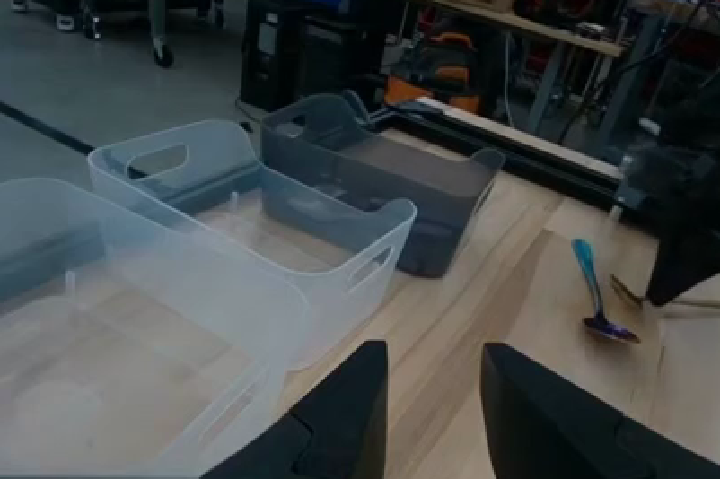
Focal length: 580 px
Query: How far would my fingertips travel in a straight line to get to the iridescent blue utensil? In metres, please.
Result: 0.390m.
